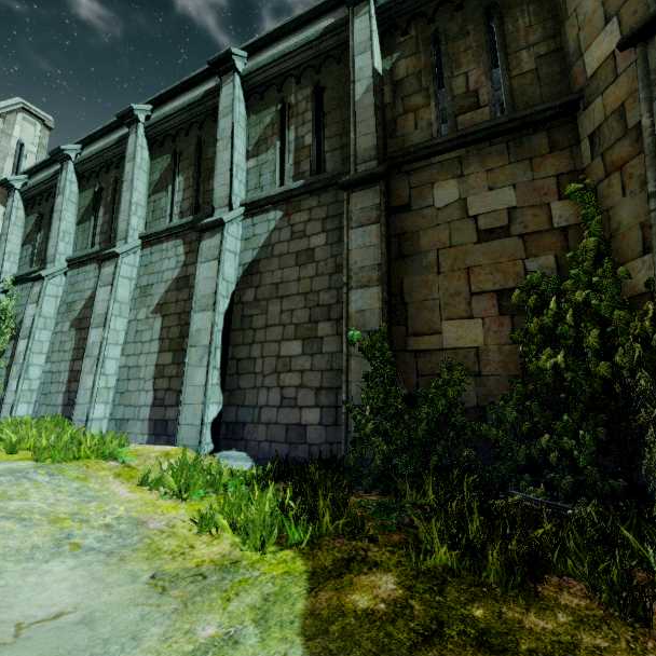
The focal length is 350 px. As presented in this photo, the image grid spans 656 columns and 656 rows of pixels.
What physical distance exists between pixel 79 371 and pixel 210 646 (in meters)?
10.1

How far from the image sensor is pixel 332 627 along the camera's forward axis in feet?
6.52

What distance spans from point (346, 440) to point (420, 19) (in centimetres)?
838

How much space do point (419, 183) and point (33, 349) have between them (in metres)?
11.8

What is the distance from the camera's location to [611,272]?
4.43 meters

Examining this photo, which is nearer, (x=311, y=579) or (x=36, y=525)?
(x=311, y=579)

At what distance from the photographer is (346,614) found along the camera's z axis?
2.10 meters

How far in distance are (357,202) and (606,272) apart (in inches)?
152

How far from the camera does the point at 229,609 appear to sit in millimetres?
2164

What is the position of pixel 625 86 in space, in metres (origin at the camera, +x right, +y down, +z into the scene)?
(3.95, -3.20, 4.58)

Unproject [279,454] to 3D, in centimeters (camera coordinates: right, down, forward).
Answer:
(-86, 228, 622)

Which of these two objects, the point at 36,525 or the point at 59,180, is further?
the point at 59,180

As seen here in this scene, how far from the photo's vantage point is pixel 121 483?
470cm

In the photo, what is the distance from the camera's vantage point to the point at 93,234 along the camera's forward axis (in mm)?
11383

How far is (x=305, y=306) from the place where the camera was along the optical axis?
22.3 ft

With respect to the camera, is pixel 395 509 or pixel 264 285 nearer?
pixel 395 509

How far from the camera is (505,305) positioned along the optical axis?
5.20 m

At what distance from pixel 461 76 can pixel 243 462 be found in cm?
824

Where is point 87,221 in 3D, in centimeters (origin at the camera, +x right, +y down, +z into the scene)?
(-801, -355, 1150)

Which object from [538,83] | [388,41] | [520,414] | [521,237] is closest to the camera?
[520,414]

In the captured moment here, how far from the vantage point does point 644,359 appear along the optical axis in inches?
157

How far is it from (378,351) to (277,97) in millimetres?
7160

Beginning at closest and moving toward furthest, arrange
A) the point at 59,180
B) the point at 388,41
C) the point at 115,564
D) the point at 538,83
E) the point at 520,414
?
the point at 115,564 < the point at 520,414 < the point at 538,83 < the point at 388,41 < the point at 59,180
